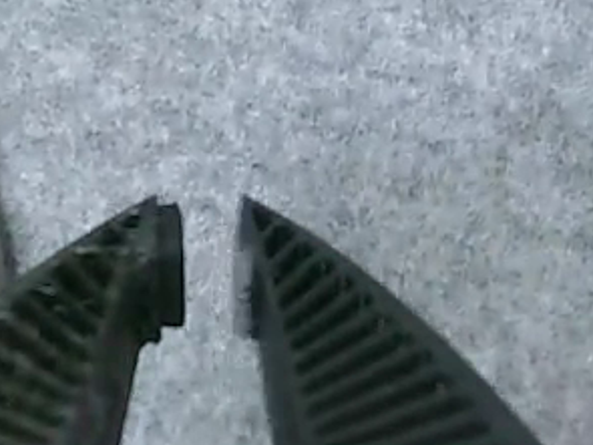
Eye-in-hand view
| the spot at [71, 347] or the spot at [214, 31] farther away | spot at [214, 31] |
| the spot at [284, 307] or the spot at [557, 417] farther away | spot at [557, 417] |
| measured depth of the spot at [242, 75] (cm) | 17.2 |
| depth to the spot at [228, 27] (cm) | 17.2 |
